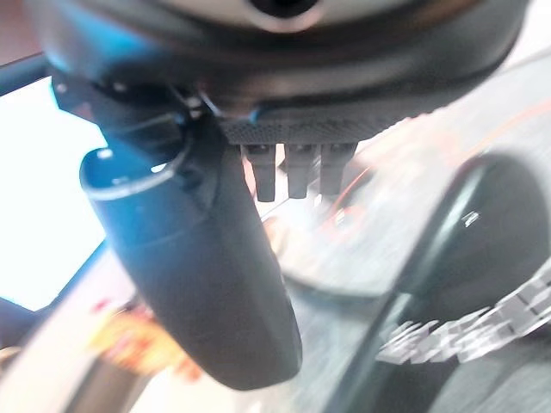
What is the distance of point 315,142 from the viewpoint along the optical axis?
7.6 cm

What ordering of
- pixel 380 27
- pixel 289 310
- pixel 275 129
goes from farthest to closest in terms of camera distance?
pixel 289 310 > pixel 275 129 > pixel 380 27

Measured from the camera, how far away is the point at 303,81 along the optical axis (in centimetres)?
4.6

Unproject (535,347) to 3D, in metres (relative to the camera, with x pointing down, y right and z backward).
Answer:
(0.079, 0.154, -0.148)

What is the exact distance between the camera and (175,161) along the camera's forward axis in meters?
0.05

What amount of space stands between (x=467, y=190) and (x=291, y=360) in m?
0.23

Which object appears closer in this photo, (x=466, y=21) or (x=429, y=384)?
(x=466, y=21)

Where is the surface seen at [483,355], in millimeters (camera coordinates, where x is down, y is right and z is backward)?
(93, 137, -166)

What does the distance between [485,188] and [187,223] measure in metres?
0.26

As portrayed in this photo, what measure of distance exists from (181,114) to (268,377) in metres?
0.08

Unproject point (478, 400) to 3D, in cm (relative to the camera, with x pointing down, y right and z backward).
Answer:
(11.8, 12.9, -15.9)

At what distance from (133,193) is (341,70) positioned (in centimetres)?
4.3

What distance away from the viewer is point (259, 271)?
0.215 feet

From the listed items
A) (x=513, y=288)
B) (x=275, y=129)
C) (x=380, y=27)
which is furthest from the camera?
(x=513, y=288)

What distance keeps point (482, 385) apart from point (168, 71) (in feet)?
0.76

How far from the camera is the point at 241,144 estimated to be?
7.8cm

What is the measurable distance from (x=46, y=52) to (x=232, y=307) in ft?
0.21

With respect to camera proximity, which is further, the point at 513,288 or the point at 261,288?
the point at 513,288

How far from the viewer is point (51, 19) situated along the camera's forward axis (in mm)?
40

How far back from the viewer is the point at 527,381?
5.65 inches

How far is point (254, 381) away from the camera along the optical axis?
8.4 cm

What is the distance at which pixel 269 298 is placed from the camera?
7.0 cm

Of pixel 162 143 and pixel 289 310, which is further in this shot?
pixel 289 310
